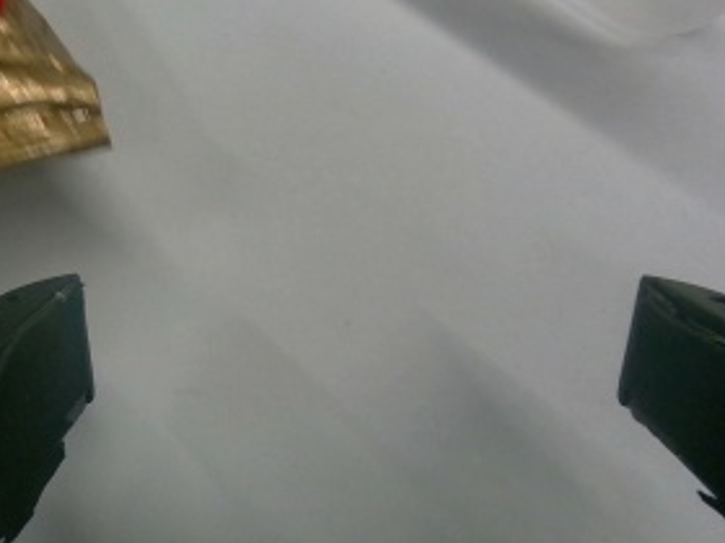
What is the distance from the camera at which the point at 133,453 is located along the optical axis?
0.385 feet

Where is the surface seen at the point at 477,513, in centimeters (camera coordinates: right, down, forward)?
(2.5, 5.4, 12.9)

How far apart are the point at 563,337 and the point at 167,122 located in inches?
4.61

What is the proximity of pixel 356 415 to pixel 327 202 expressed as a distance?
5.4 cm

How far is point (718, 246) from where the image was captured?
6.59 inches

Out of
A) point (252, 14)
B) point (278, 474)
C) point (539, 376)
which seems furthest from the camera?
point (252, 14)

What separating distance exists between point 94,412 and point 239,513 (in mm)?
38

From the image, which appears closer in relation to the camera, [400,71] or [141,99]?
[141,99]

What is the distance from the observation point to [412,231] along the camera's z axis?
5.90 inches

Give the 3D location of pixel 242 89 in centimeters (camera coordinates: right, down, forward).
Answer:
(-3.4, -5.1, 15.4)

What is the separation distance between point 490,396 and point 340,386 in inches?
1.43

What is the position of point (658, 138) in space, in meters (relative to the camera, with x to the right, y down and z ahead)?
(0.088, -0.040, 0.178)

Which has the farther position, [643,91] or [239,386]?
[643,91]

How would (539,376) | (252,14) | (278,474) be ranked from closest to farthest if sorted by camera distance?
1. (278,474)
2. (539,376)
3. (252,14)

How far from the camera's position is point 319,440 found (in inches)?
5.00

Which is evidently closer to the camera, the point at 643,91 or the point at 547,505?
the point at 547,505

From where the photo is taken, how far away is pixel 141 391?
0.400ft

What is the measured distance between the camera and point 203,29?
15.8 cm

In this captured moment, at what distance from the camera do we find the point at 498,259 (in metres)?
0.152

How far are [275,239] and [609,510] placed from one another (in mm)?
100

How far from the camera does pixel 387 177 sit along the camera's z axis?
154mm

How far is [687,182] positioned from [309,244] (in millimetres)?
114

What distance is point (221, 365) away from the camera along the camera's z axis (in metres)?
0.128
